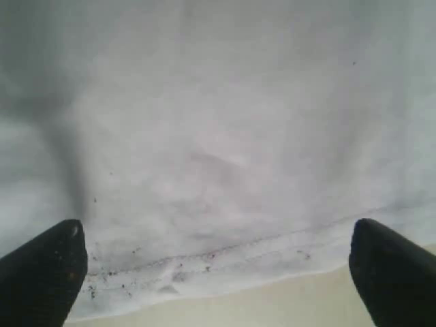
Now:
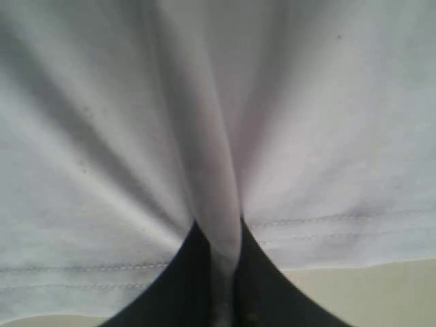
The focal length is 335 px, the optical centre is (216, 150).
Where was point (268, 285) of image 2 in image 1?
on the gripper
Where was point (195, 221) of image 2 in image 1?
moved
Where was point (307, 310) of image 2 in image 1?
on the gripper
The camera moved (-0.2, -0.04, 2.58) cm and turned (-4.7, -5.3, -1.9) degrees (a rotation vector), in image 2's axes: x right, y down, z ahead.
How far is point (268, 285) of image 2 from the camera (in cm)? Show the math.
Match in image 1: it moves with the camera, so can't triangulate
Depth ≈ 7.6 cm
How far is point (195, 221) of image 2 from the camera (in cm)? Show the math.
Match in image 1: it moved, so can't triangulate
Depth ≈ 12.0 cm
